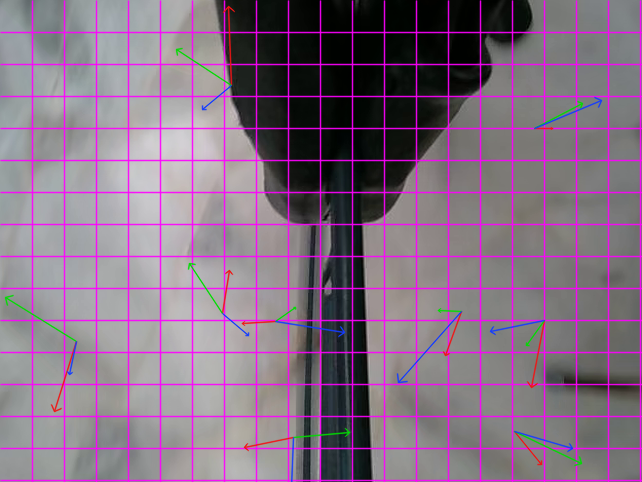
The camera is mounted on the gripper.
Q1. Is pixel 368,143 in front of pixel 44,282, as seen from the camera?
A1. Yes.

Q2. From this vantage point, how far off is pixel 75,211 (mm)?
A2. 879 mm.

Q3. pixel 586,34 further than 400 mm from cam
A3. Yes.

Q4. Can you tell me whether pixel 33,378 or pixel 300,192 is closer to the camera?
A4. Pixel 300,192.

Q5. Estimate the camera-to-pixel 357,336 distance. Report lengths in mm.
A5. 61 mm.

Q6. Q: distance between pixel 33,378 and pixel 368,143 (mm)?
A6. 1064 mm.

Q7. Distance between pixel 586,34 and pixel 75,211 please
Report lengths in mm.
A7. 1204 mm.

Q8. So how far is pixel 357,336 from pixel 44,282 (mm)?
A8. 1017 mm.

